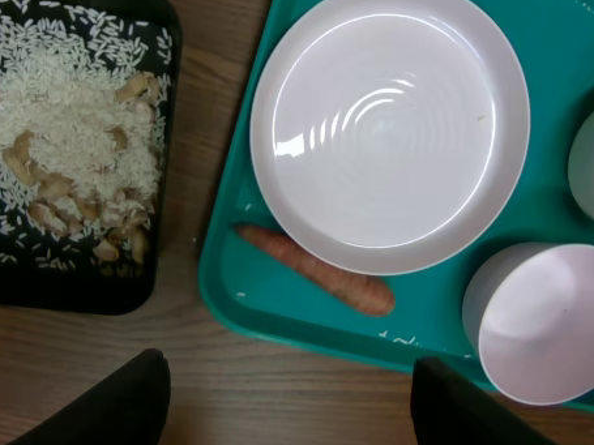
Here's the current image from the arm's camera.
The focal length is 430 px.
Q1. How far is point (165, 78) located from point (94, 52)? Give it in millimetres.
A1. The distance is about 44 millimetres.

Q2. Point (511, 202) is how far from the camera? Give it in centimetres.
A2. Its depth is about 31.8 centimetres.

